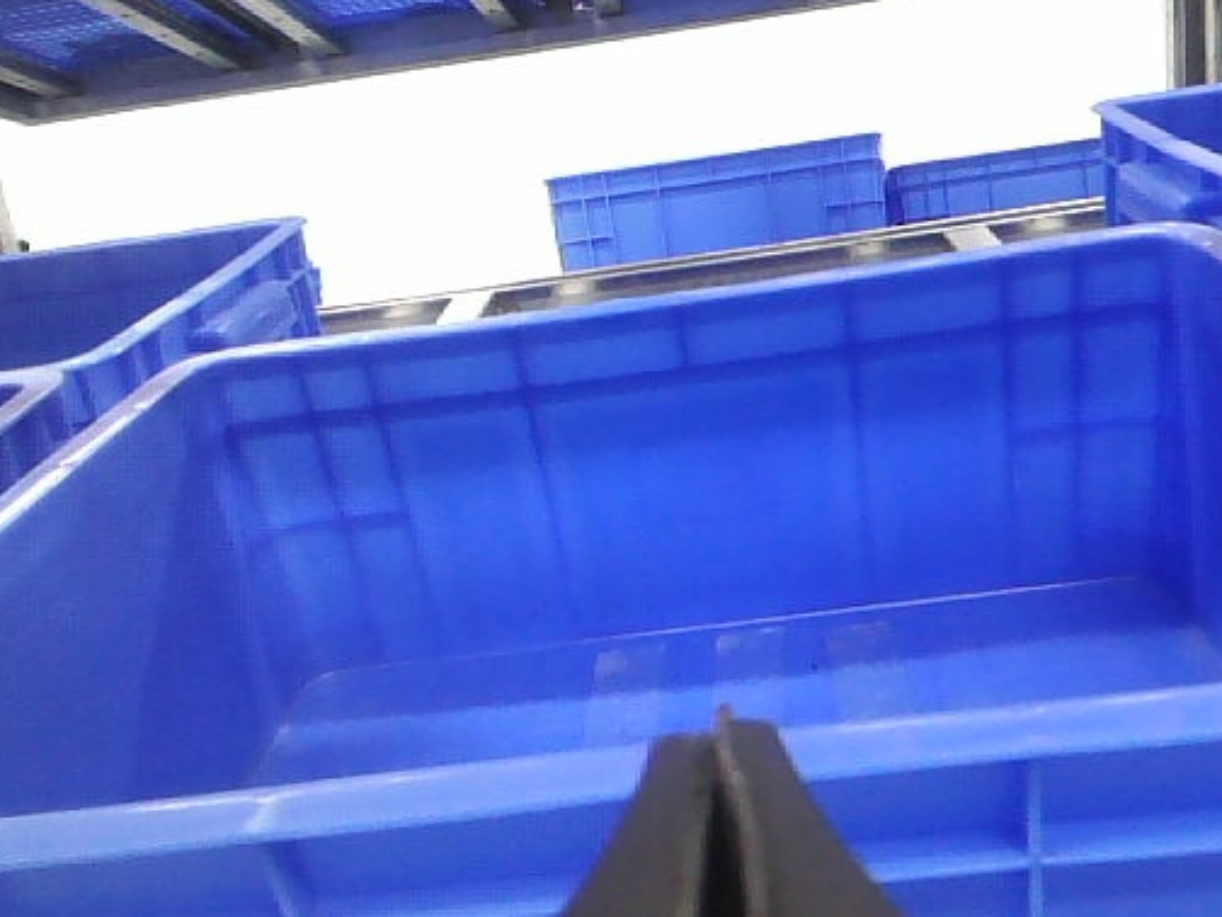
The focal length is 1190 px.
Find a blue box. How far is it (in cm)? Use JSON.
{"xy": [806, 190], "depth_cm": 154.2}
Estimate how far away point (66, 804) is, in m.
0.374
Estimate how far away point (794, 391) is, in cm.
50.8
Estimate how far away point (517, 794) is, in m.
0.214
